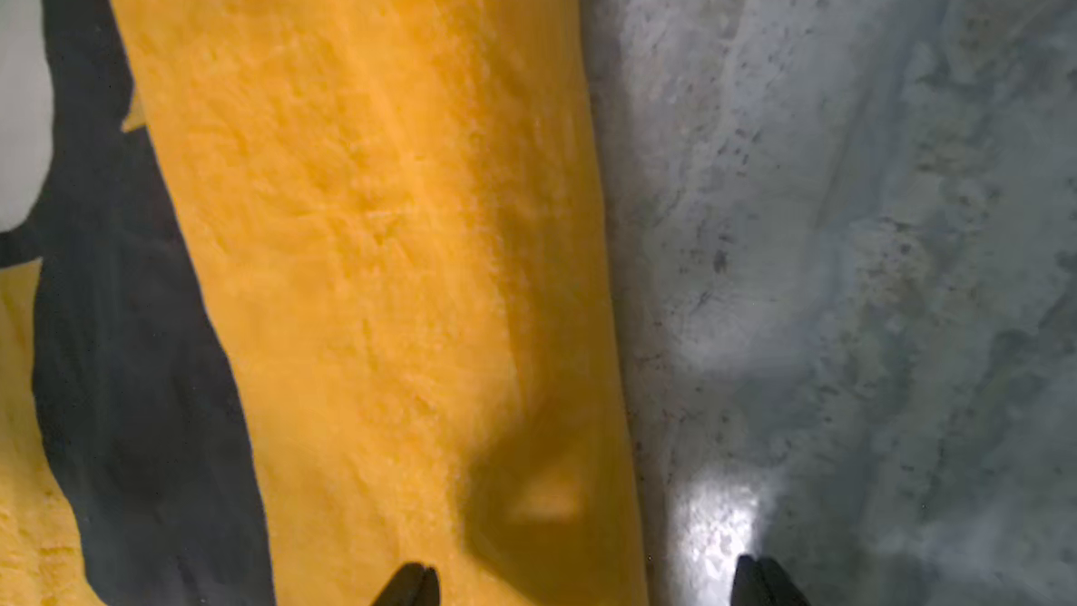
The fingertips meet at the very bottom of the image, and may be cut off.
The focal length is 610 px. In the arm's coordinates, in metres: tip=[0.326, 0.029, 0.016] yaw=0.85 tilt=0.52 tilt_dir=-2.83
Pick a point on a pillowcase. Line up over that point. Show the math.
Pillowcase: at (347, 184)
Where the gripper would land: (585, 571)
Error right in the picture ≈ -0.042 m
Error up in the picture ≈ 0.058 m
Picture right, in the arm's axes = (cos(yaw), sin(yaw)) = (cos(0.85), sin(0.85)) = (0.660, 0.751)
Picture up, in the arm's axes = (-sin(yaw), cos(yaw)) = (-0.751, 0.660)
Move = error right × picture right + error up × picture up = -0.042 × (0.660, 0.751) + 0.058 × (-0.751, 0.660) = (-0.071, 0.007) m
New position = tip + move = (0.326, 0.029) + (-0.071, 0.007) = (0.255, 0.036) m
Length of the move = √((-0.071)² + 0.007²) = 0.071 m
Lined up before the move (within 0.02 m)? 0.071 ≥ 0.02, so no
